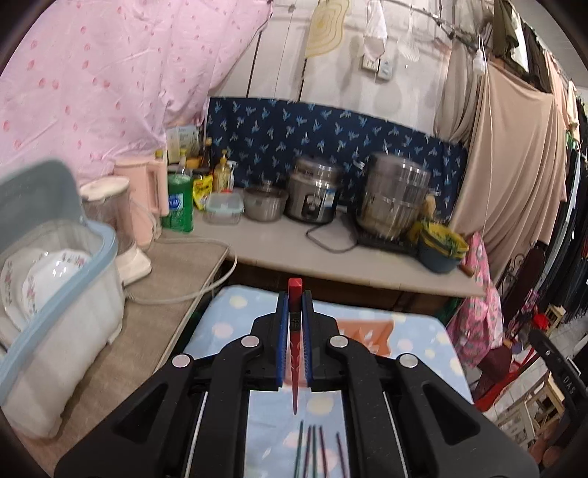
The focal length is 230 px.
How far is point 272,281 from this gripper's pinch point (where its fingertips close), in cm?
61.4

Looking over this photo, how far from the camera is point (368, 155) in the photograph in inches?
41.43

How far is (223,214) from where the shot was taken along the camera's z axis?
790mm

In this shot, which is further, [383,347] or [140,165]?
[140,165]

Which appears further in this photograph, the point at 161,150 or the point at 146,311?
the point at 161,150

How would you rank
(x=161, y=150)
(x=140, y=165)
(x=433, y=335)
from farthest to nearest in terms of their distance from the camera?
1. (x=161, y=150)
2. (x=433, y=335)
3. (x=140, y=165)

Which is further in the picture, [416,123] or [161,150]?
[416,123]

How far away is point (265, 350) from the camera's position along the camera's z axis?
75 mm

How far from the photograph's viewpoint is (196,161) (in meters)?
0.966

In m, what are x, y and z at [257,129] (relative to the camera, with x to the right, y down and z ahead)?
(-0.190, -0.555, 1.047)

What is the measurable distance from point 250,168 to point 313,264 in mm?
727

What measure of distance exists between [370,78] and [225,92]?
804mm

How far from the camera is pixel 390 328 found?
1.221 feet

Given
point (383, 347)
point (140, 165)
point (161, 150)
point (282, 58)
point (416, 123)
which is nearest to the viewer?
point (383, 347)

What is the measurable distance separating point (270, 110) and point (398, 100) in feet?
2.359

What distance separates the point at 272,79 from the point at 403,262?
1115 mm

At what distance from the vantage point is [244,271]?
720mm

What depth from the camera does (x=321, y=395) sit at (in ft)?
1.168

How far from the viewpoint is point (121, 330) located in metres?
0.314

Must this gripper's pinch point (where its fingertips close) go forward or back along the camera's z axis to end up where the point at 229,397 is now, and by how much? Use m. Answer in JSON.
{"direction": "back", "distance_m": 0.084}

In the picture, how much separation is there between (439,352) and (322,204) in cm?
69.1

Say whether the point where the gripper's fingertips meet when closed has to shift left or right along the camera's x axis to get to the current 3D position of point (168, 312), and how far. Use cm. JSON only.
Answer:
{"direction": "left", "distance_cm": 25.8}

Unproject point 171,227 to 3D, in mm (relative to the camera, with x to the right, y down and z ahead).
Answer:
(-407, -35, 667)

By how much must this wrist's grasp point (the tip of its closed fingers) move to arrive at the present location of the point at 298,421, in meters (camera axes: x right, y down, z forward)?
(0.008, 0.288, 0.171)

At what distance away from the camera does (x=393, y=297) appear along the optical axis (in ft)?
2.797

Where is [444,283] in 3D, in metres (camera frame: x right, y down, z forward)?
(0.590, 0.177, 0.738)

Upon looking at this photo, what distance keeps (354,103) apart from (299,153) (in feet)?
1.405
